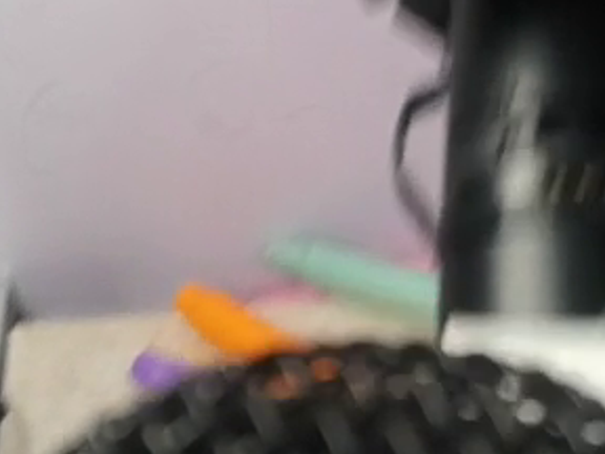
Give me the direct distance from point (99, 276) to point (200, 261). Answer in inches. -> 3.1
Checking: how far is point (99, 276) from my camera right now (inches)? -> 32.1
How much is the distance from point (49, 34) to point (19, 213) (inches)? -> 5.9
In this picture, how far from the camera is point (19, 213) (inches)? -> 30.5
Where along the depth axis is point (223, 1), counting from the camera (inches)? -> 27.0
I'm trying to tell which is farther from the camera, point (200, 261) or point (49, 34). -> point (200, 261)
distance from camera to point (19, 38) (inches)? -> 27.1
